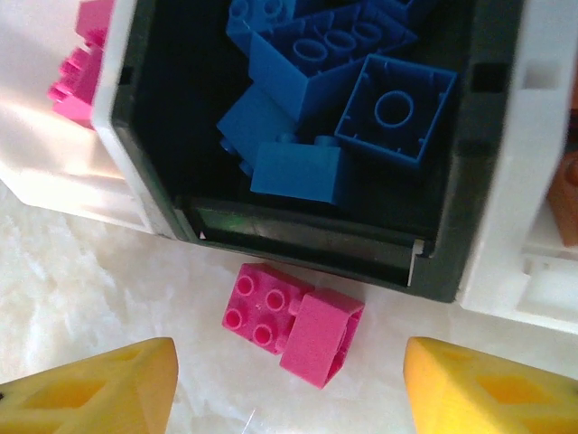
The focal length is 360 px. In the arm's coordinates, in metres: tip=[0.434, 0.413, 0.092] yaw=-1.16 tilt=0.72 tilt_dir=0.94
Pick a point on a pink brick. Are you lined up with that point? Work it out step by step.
Pink brick: pixel (321, 334)
Going straight down, the gripper lands at: (338, 331)
Gap right in the image ≈ -0.006 m
Gap up in the image ≈ -0.002 m
Image right, in the arm's axes = (cos(yaw), sin(yaw)) = (cos(-1.16), sin(-1.16)) = (0.399, -0.917)
Image up, in the arm's axes = (-sin(yaw), cos(yaw)) = (0.917, 0.399)
Move = gap right × image right + gap up × image up = -0.006 × (0.399, -0.917) + (-0.002) × (0.917, 0.399) = (-0.004, 0.005) m
Target = tip + move = (0.434, 0.413) + (-0.004, 0.005) = (0.430, 0.418) m
Length of the move = √((-0.004)² + 0.005²) = 0.006 m
Lined up (within 0.02 m)? 0.006 < 0.02, so yes
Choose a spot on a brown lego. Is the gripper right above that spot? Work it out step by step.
Brown lego: pixel (563, 194)
Going straight down, the gripper lands at: (338, 331)
Gap right in the image ≈ 0.077 m
Gap up in the image ≈ 0.047 m
Image right, in the arm's axes = (cos(yaw), sin(yaw)) = (cos(-1.16), sin(-1.16)) = (0.399, -0.917)
Image up, in the arm's axes = (-sin(yaw), cos(yaw)) = (0.917, 0.399)
Move = gap right × image right + gap up × image up = 0.077 × (0.399, -0.917) + 0.047 × (0.917, 0.399) = (0.074, -0.052) m
Target = tip + move = (0.434, 0.413) + (0.074, -0.052) = (0.508, 0.361) m
Length of the move = √(0.074² + (-0.052)²) = 0.090 m
Lined up (within 0.02 m)? 0.090 ≥ 0.02, so no
